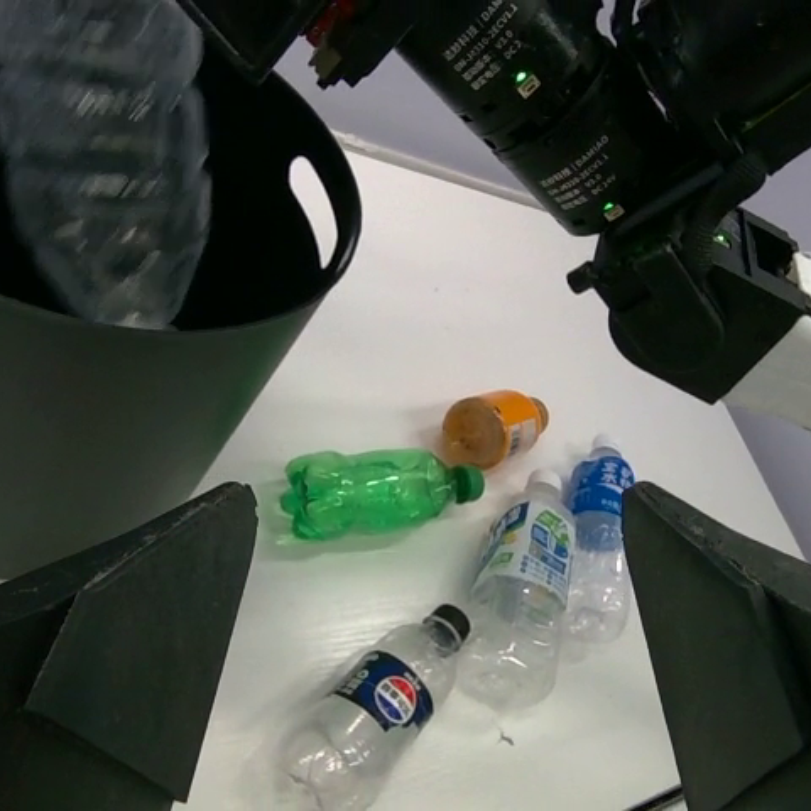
Operator: A vertical partition drawn in the image halfway between the green-white label near column 533, row 539 and the blue label near column 382, row 685 splits the picture in two. Which part holds the green-white label near column 533, row 539: right or left?
Robot: right
Operator: If some code reports x(the blue label near column 382, row 685) < x(the green-white label near column 533, row 539) for this photo, which way across the image, left or right, does its x-axis run?
Robot: right
